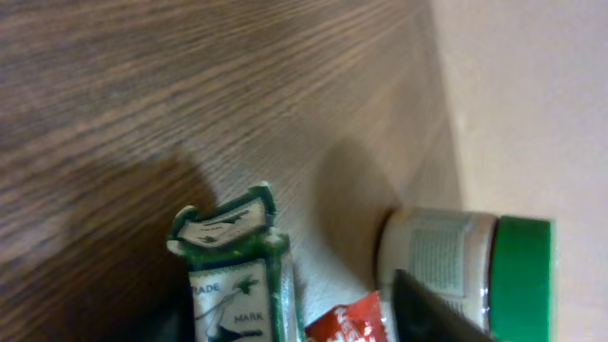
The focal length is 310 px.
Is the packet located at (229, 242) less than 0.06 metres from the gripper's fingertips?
Yes.
